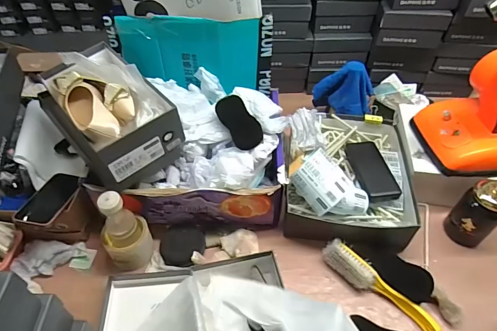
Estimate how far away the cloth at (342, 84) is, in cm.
88.8
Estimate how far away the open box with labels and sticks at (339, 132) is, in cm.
78.7
